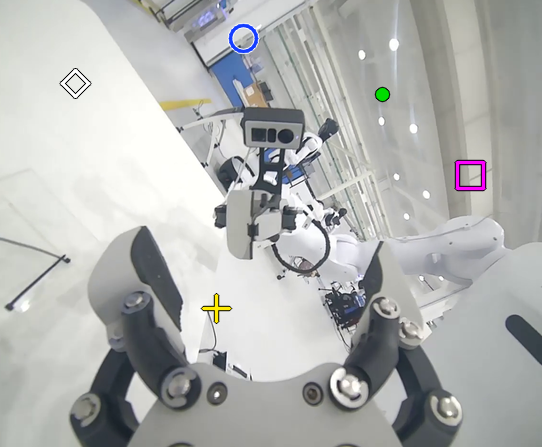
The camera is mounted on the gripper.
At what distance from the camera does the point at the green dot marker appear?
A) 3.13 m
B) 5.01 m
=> B) 5.01 m
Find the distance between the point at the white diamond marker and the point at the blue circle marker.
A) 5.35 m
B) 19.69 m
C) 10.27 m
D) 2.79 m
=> A) 5.35 m
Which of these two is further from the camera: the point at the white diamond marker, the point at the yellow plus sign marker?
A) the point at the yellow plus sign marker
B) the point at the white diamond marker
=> A) the point at the yellow plus sign marker
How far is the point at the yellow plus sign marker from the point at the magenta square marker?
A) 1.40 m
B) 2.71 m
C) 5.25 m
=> C) 5.25 m
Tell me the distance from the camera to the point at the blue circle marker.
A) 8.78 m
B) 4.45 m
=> B) 4.45 m
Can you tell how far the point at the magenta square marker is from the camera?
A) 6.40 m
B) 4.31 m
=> B) 4.31 m
